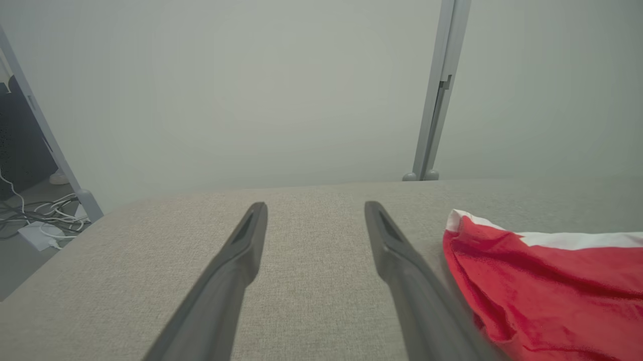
Please tell me the depth of the garment at (542, 286) as seen from the camera. Give it in centimeters.
=> About 20 cm
Which is nearest the camera out of the point at (60, 300) and the point at (527, 61)?
=> The point at (60, 300)
Please compare the point at (328, 52) and the point at (104, 195) and say which is nearer to the camera.
=> The point at (328, 52)
So how far away from us is the point at (108, 280) in this picture? Give it in centimeters.
=> About 24 cm
